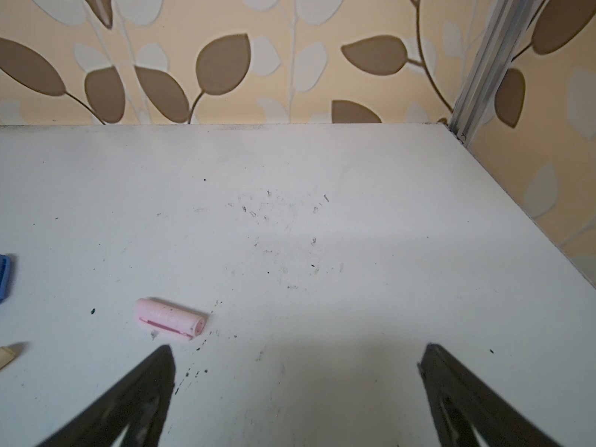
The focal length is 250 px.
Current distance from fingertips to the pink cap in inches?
5.3 inches
